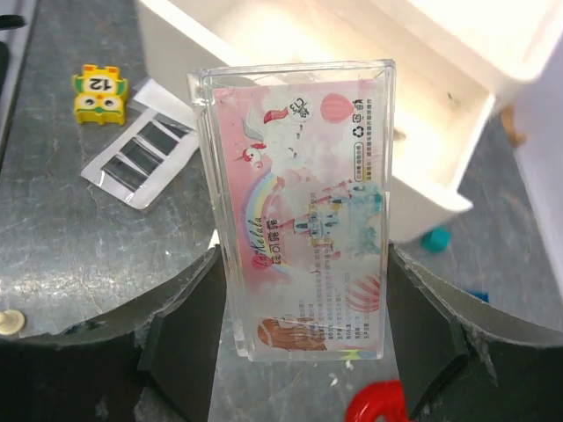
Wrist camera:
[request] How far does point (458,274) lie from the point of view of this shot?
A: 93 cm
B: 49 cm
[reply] B
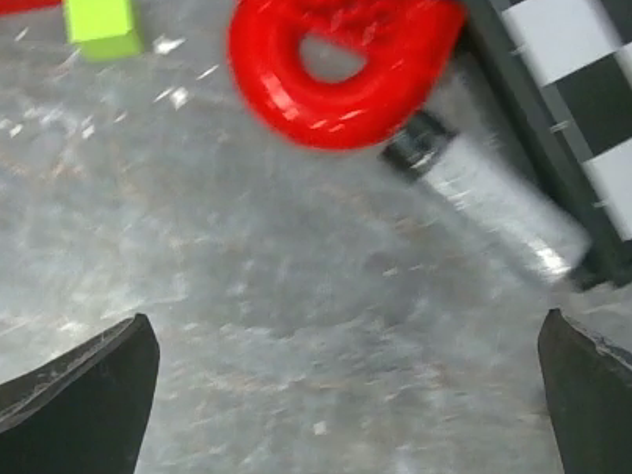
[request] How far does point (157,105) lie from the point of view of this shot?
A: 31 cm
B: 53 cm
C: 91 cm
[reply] A
